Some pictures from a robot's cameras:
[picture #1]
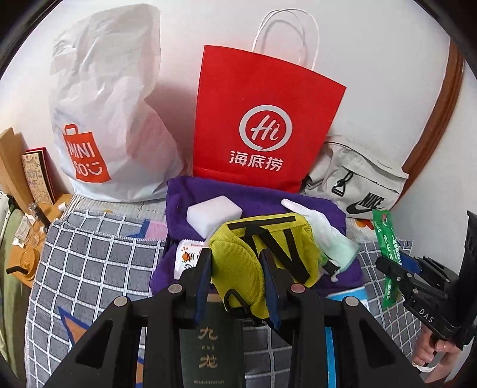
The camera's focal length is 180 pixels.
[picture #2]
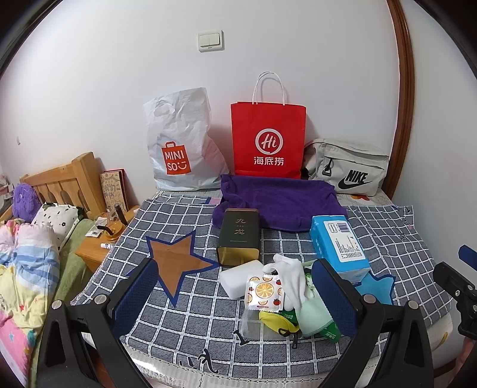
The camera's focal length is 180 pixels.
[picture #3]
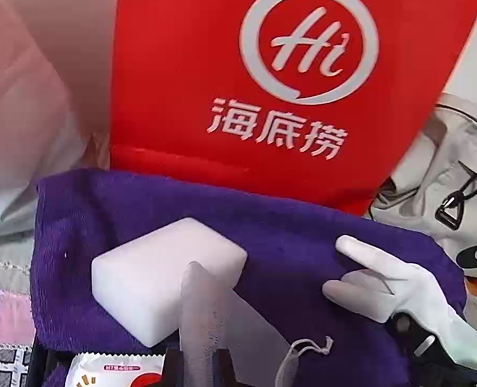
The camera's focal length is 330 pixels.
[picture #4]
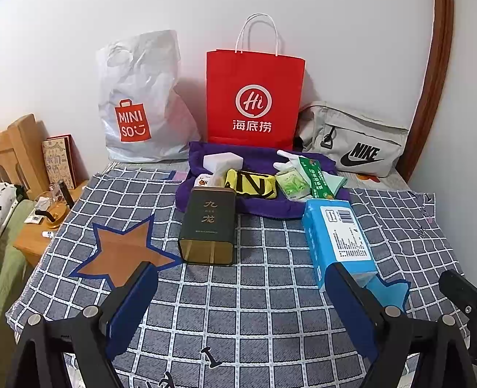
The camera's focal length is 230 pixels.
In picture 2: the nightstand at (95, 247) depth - 603 mm
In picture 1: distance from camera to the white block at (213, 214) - 282 mm
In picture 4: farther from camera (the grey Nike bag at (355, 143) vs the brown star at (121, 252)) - the grey Nike bag
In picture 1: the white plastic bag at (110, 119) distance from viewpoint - 163 mm
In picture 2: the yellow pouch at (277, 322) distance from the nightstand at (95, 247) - 758 mm
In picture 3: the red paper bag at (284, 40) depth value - 179 mm
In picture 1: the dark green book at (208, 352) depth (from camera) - 143 mm
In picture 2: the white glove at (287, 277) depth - 251 mm
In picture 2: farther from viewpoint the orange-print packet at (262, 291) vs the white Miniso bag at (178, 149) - the white Miniso bag
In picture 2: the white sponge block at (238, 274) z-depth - 300 mm
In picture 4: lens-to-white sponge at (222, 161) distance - 489 mm
